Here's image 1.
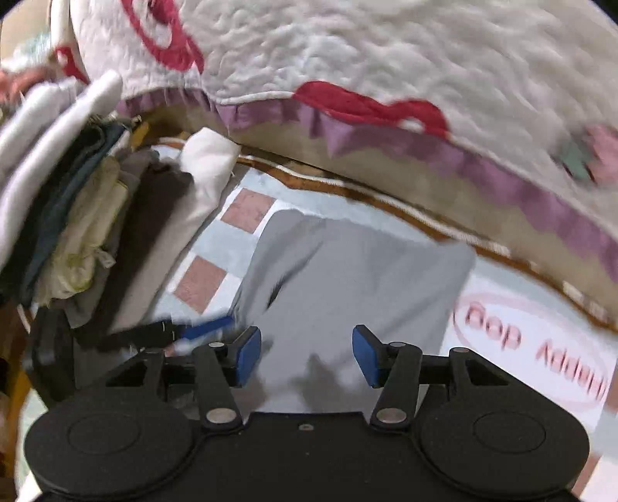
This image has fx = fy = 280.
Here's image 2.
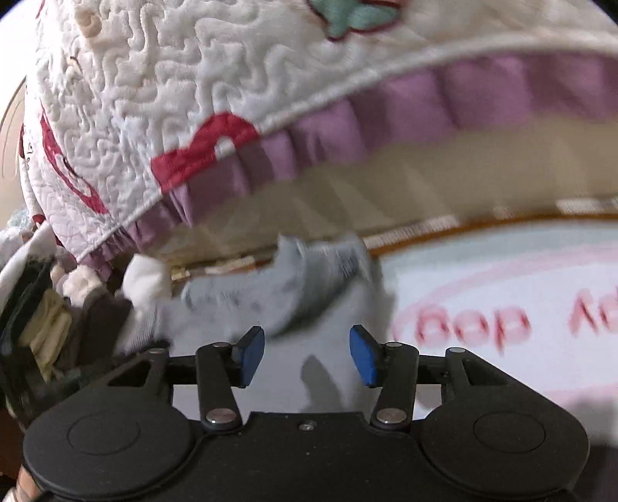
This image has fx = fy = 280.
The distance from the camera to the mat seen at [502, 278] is 0.169 m.
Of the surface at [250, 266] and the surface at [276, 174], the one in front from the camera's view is the surface at [276, 174].
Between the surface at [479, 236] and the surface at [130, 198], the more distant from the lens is the surface at [130, 198].
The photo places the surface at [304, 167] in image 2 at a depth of 0.232 m.
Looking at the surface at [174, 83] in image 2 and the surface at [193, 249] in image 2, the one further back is the surface at [193, 249] in image 2.
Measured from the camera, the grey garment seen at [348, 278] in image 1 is 0.345 m away.
